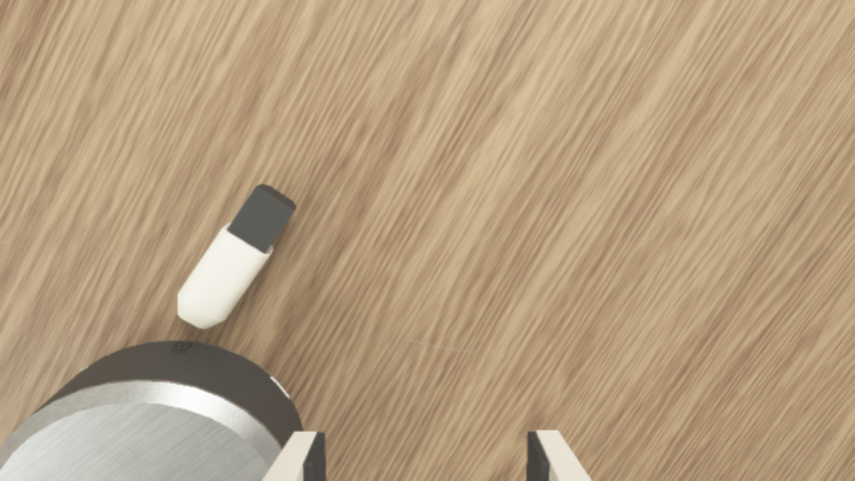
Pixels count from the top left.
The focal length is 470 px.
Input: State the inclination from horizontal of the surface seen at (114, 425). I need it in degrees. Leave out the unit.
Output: 0
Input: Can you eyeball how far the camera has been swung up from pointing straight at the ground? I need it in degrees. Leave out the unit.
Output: 16
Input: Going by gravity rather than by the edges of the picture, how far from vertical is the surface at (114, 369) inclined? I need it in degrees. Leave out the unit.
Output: 0
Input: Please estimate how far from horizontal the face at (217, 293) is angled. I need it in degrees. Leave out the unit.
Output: 1
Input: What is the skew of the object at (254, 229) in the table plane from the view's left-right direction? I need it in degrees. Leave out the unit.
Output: 54
